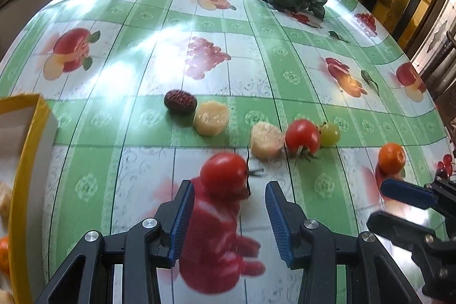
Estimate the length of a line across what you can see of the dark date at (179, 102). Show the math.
Physical span: about 2.1 cm
Opposite edges: (176, 113), (184, 90)
Apparent span = sqrt((184 - 176)^2 + (113 - 90)^2) = 24 px
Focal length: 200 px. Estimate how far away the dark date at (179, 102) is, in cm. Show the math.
Distance = focal length * physical span / apparent span = 200 * 2.1 / 24 = 17.5 cm
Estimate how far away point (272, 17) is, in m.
0.334
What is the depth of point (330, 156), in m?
0.176
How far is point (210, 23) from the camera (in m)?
0.280
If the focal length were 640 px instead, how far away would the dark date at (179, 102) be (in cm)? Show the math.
Distance = focal length * physical span / apparent span = 640 * 2.1 / 24 = 56.0 cm
